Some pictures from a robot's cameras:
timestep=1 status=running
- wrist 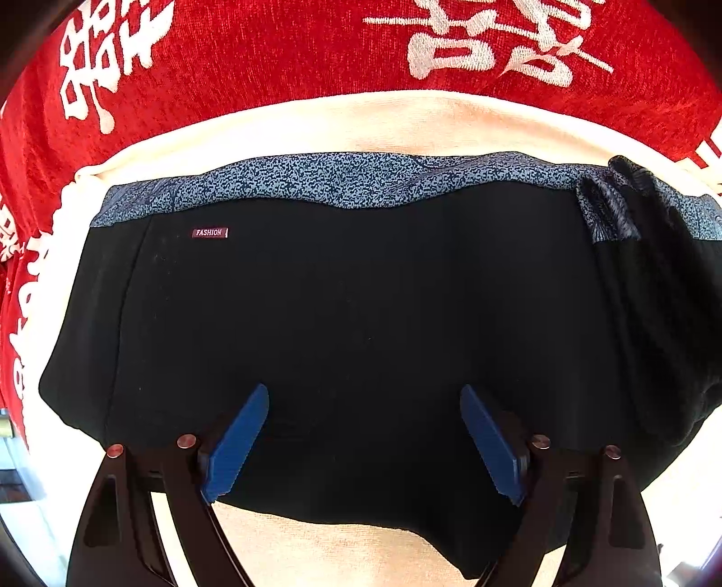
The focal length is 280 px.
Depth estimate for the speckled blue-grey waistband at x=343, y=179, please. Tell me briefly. Somewhere near 140 millimetres.
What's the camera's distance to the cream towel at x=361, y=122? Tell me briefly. It's 154 millimetres away.
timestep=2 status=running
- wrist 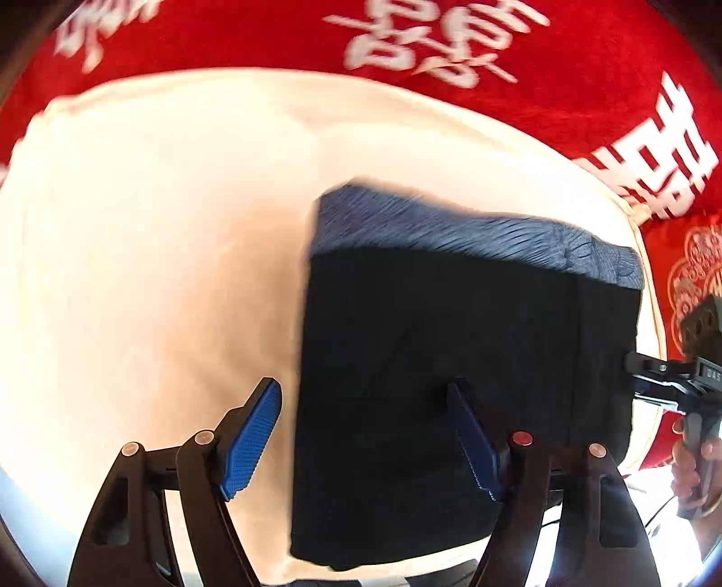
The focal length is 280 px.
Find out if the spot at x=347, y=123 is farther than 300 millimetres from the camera Nope.
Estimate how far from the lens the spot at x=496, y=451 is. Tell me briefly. About 64 millimetres.
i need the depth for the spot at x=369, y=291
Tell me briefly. 134 millimetres or so.
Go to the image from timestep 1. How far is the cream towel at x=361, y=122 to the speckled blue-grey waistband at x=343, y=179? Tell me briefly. Straight line: 54 millimetres.
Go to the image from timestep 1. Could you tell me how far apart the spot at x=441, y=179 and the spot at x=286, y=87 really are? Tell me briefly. About 141 millimetres.
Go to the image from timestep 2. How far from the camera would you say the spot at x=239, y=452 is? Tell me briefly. The spot at x=239, y=452 sits about 68 millimetres away.
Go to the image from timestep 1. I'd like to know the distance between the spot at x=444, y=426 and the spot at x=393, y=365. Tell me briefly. My estimate is 35 millimetres.
